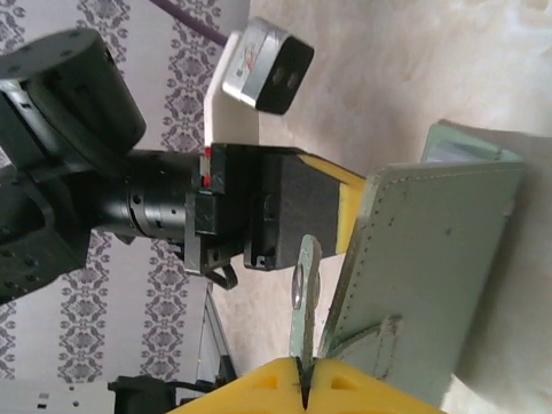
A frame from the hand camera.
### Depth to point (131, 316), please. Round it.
0.80 m

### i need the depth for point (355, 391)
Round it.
0.08 m

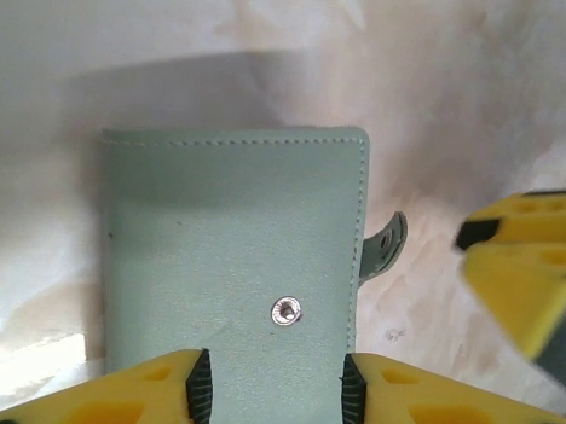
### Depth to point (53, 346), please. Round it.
0.13 m

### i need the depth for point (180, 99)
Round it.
0.13 m

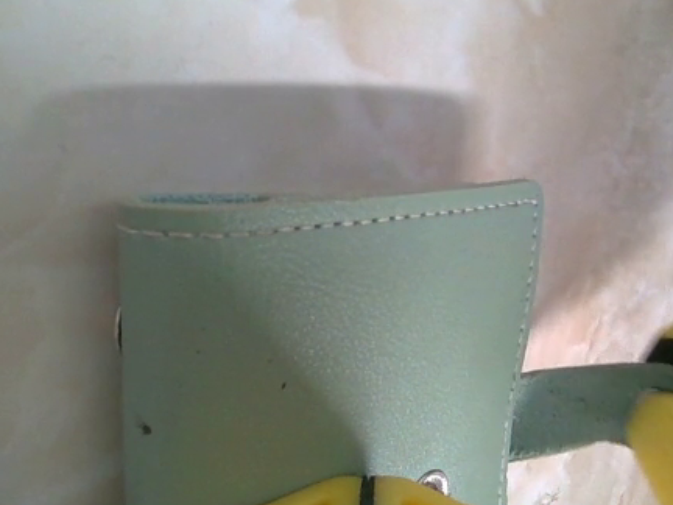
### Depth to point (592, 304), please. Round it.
0.18 m

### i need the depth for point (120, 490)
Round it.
0.08 m

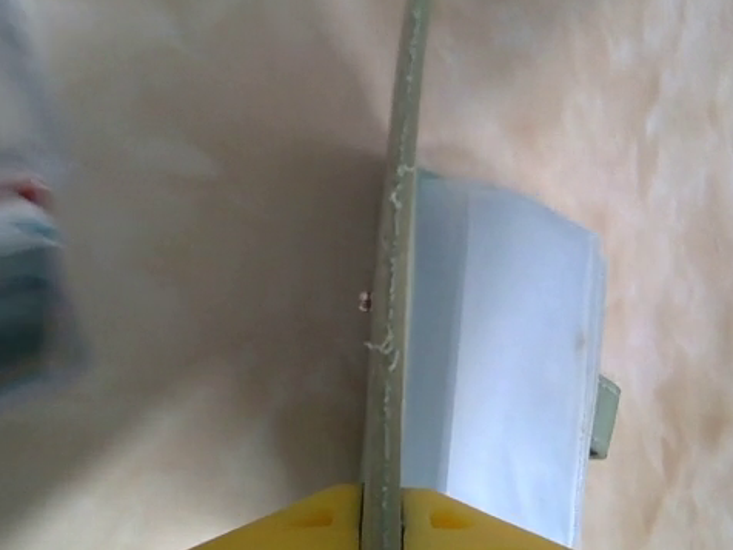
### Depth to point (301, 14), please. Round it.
0.14 m

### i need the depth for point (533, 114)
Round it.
0.19 m

